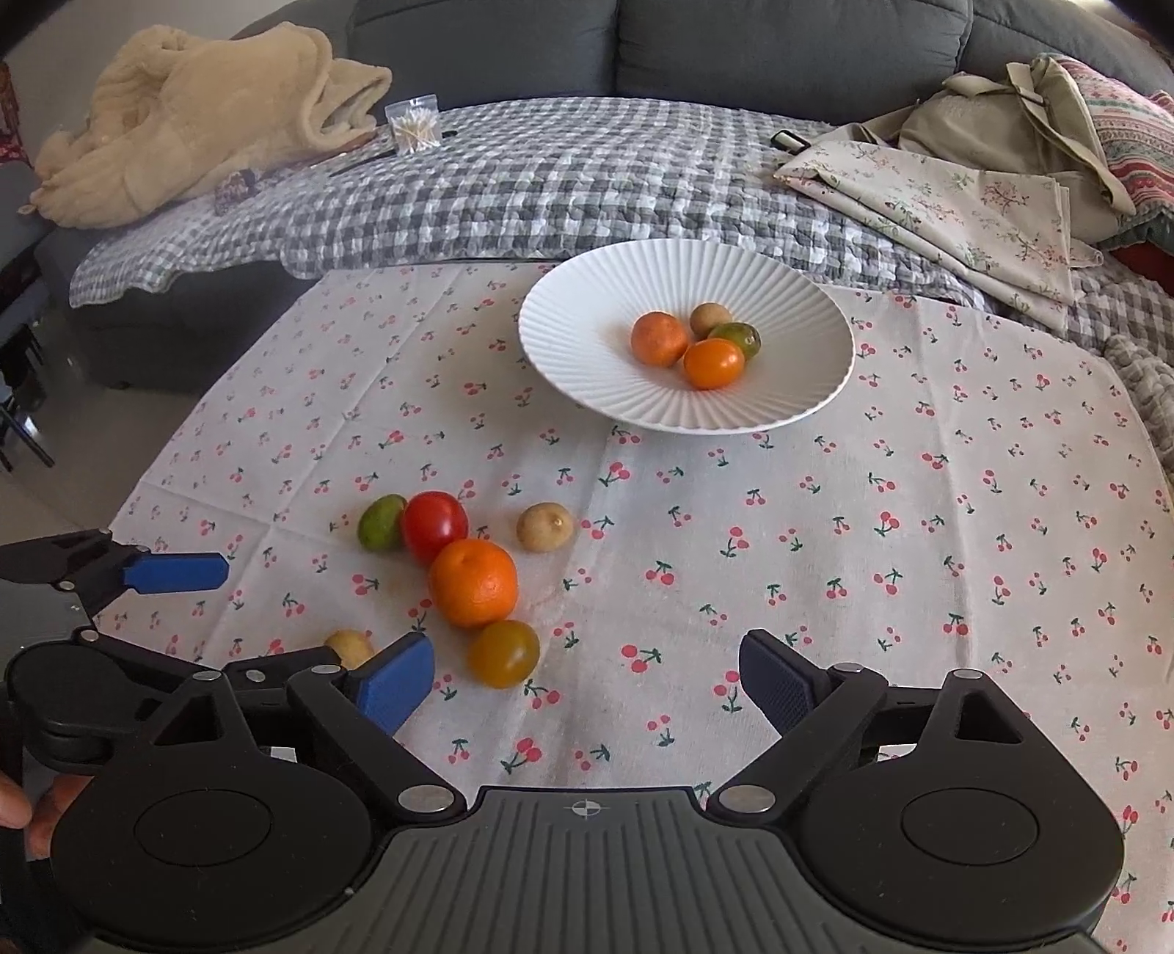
1. For my lab report, what is the width of the yellow-orange tomato at [503, 654] (cm)?
approx. 3.3 cm
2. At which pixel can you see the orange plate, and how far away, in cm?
I can't see the orange plate here.
3. Can the camera see the grey checked quilt right now? (yes/no)
yes
